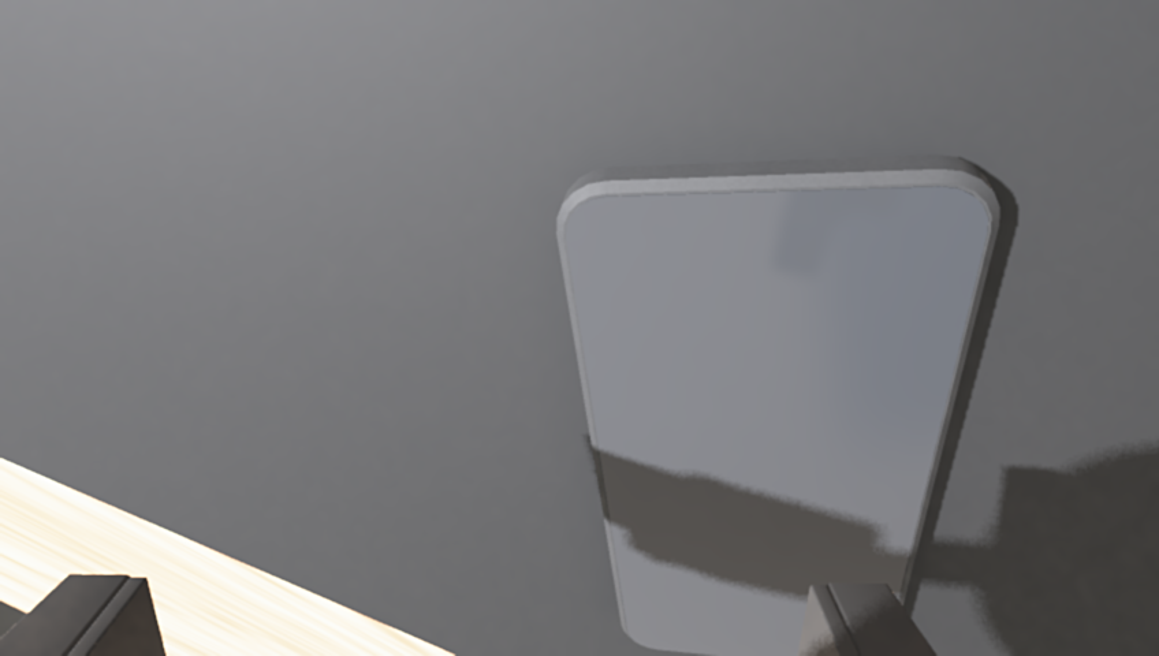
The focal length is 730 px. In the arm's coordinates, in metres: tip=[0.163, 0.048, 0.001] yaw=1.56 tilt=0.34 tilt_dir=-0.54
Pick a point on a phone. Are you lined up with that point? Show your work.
Phone: pixel (768, 377)
Going straight down, the gripper lands at: (571, 330)
Error right in the picture ≈ 0.039 m
Error up in the picture ≈ 0.001 m
Picture right, in the arm's axes = (cos(yaw), sin(yaw)) = (cos(1.56), sin(1.56)) = (0.011, 1.000)
Picture up, in the arm's axes = (-sin(yaw), cos(yaw)) = (-1.000, 0.011)
Move = error right * picture right + error up * picture up = 0.039 * (0.011, 1.000) + 0.001 * (-1.000, 0.011) = (-0.001, 0.039) m
Goal = tip + move = (0.163, 0.048) + (-0.001, 0.039) = (0.162, 0.087) m
Distance to move = sqrt((-0.001)^2 + 0.039^2) = 0.039 m
Lined up (within 0.02 m)? 0.039 >= 0.02, so no
